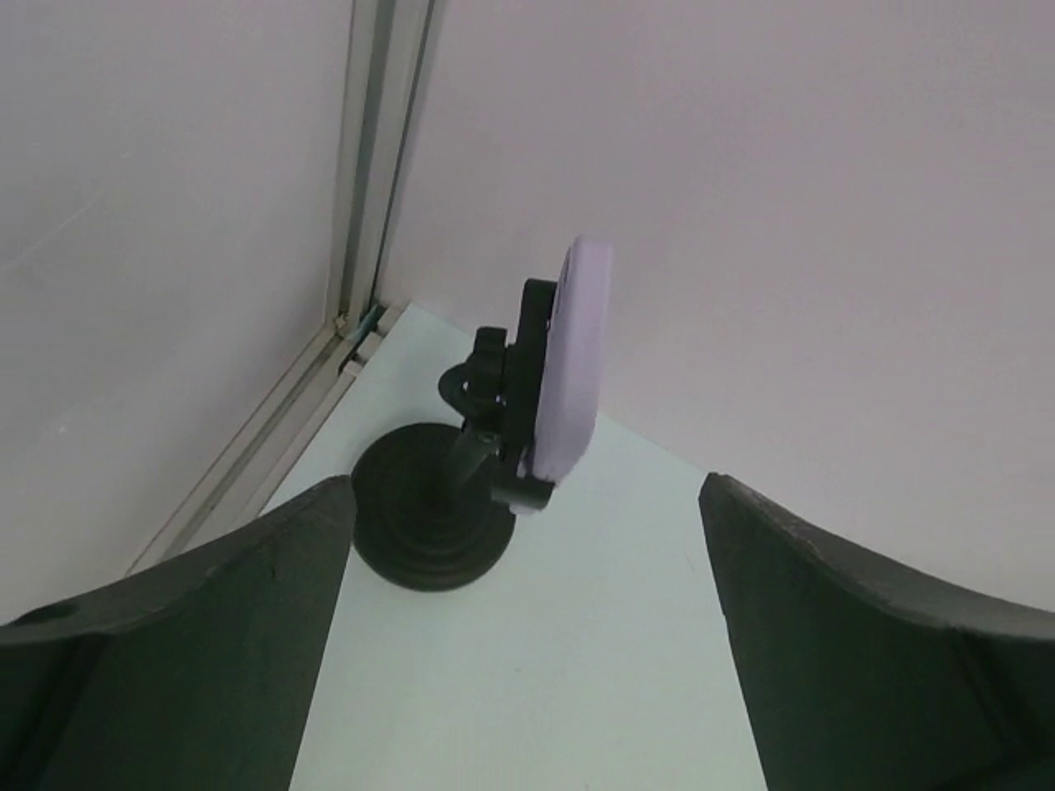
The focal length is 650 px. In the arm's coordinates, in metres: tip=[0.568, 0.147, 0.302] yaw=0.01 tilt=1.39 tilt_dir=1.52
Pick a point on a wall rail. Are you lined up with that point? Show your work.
Wall rail: pixel (371, 198)
Going straight down, the gripper lands at: (384, 642)
Error right in the image ≈ -0.046 m
Error up in the image ≈ 0.236 m
Image right, in the arm's axes = (cos(yaw), sin(yaw)) = (cos(0.01), sin(0.01)) = (1.000, 0.010)
Image up, in the arm's axes = (-sin(yaw), cos(yaw)) = (-0.010, 1.000)
Move = error right × image right + error up × image up = -0.046 × (1.000, 0.010) + 0.236 × (-0.010, 1.000) = (-0.048, 0.236) m
Goal = tip + move = (0.568, 0.147) + (-0.048, 0.236) = (0.520, 0.383) m
Length of the move = √((-0.048)² + 0.236²) = 0.241 m
Lined up (within 0.02 m)? 0.241 ≥ 0.02, so no
